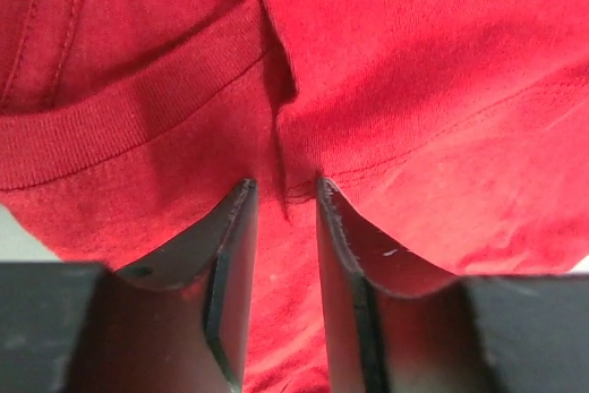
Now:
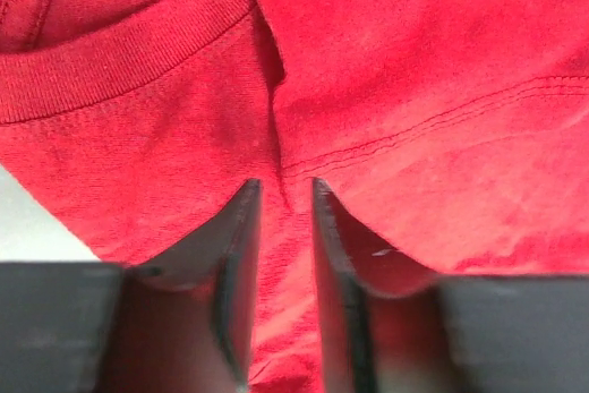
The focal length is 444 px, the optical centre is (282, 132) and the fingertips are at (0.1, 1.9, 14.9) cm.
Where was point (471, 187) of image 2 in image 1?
[475, 189]
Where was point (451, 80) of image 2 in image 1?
[463, 92]
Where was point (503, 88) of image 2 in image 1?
[508, 95]
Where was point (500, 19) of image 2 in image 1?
[509, 29]
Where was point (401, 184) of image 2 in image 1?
[412, 193]
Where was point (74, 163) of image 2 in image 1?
[100, 216]
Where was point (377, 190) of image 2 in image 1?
[390, 202]
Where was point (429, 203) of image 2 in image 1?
[438, 208]
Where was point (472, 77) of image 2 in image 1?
[483, 87]
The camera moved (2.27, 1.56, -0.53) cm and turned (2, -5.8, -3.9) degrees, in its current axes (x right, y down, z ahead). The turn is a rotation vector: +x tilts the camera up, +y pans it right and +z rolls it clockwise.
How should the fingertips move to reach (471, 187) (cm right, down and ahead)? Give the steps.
In image 1: (475, 189)
Lens distortion: small
Without the rotation = (475, 189) rotated by (-2, 5.8, 3.9) degrees = (527, 224)
Parallax in x = 527 - 471 = 56 px
Pixels from centre = 527 - 282 = 245 px
Depth = (focal length * move right - pixels from centre * move ahead) / parallax = (444 * 2.27 - 245 * (-0.53)) / 56 = (1007.88 - (-129.85)) / 56 = 1137.73 / 56 = 20.3 cm
Right of the camera = (x - centre x) * depth / focal length = (471 - 282) * 20.3 / 444 = 8.6 cm
Down from the camera = (y - centre y) * depth / focal length = (187 - 132) * 20.3 / 444 = 2.5 cm
From the fingertips = (right, down, depth) - fingertips = (8.6, 2.5, 20.3) - (0.1, 1.9, 14.9) = (8.5, 0.6, 5.4) cm
If I closed now, would that point be between the fingertips? no
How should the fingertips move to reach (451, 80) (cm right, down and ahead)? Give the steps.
In image 1: (463, 92)
Lens distortion: small
Without the rotation = (463, 92) rotated by (-2, 5.8, 3.9) degrees = (519, 121)
Parallax in x = 519 - 451 = 68 px
Pixels from centre = 519 - 282 = 237 px
Depth = (focal length * move right - pixels from centre * move ahead) / parallax = (444 * 2.27 - 237 * (-0.53)) / 68 = (1007.88 - (-125.61)) / 68 = 1133.49 / 68 = 16.7 cm
Right of the camera = (x - centre x) * depth / focal length = (451 - 282) * 16.7 / 444 = 6.4 cm
Down from the camera = (y - centre y) * depth / focal length = (80 - 132) * 16.7 / 444 = -2.0 cm
From the fingertips = (right, down, depth) - fingertips = (6.4, -2.0, 16.7) - (0.1, 1.9, 14.9) = (6.3, -3.9, 1.8) cm
If I closed now, would that point be between the fingertips? no
